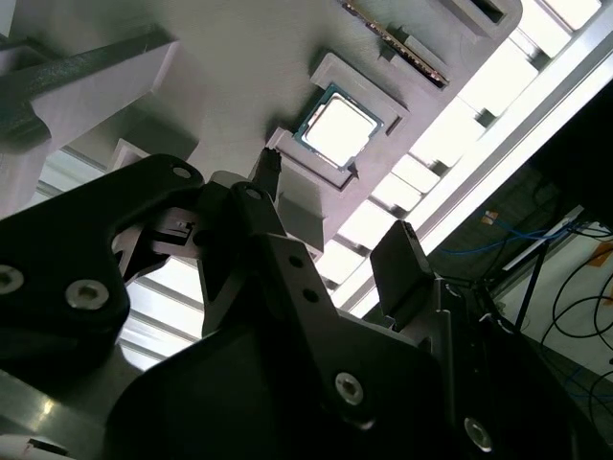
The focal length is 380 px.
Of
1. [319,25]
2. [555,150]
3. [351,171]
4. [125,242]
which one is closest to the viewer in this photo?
[125,242]

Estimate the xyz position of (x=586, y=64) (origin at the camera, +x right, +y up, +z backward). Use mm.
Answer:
(158, 92, -211)

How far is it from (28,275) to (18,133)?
0.047m

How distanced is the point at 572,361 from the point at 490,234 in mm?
663

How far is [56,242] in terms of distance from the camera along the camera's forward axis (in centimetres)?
6.9

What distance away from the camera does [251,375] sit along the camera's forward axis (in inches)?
2.62

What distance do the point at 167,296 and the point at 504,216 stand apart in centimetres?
122.2

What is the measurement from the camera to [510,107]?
8.82 inches

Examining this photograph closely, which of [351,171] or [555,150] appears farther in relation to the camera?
[555,150]

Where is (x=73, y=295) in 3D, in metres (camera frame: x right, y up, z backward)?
(-0.038, -0.011, -0.062)

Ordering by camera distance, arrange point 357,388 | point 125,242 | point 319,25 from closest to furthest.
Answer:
point 357,388 < point 125,242 < point 319,25

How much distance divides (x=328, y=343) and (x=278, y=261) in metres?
0.023

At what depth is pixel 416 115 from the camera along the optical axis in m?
0.219

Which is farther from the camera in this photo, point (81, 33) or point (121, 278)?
point (81, 33)

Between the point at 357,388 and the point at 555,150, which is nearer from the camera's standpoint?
the point at 357,388

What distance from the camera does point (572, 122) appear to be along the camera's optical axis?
1064mm

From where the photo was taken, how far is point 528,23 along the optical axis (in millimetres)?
199

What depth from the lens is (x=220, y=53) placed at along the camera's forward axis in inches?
7.97

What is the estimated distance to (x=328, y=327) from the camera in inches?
2.94

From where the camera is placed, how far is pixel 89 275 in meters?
0.066

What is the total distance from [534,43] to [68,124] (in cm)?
23.0

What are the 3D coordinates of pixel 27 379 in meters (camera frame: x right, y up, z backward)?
(-0.042, -0.023, -0.056)

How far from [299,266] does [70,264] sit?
0.151 feet
